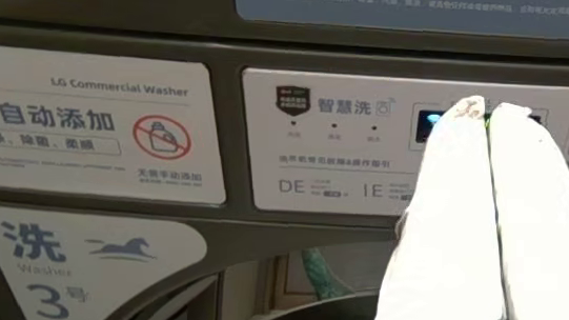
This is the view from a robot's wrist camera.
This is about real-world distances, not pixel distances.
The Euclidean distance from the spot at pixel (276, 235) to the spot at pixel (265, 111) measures 10.0 centimeters.
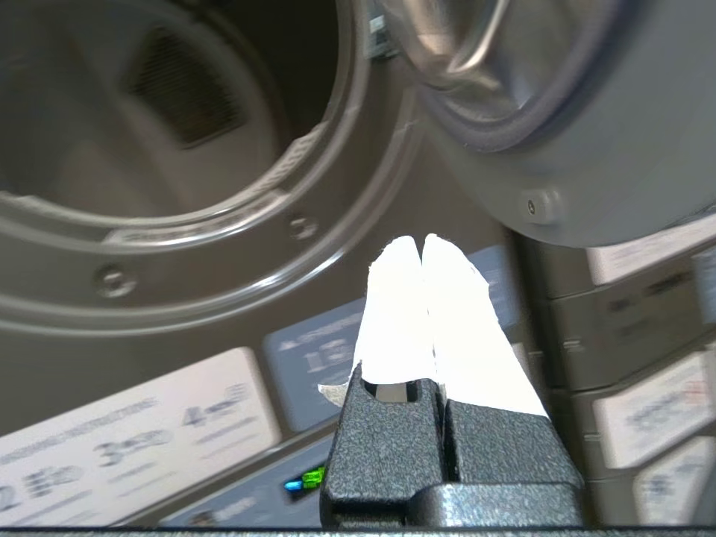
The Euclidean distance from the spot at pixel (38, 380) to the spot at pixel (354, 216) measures 29.4 centimeters.
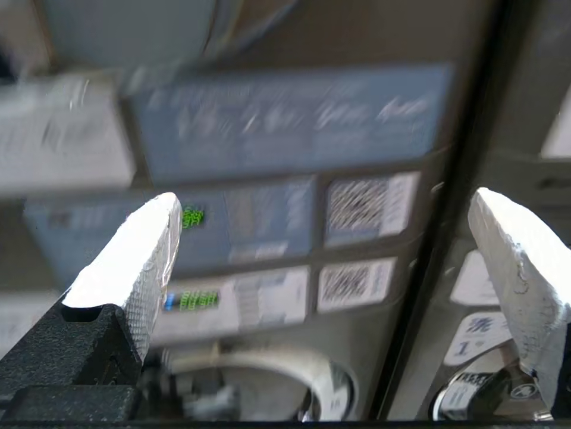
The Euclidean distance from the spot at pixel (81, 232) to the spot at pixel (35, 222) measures 4.3 centimeters.
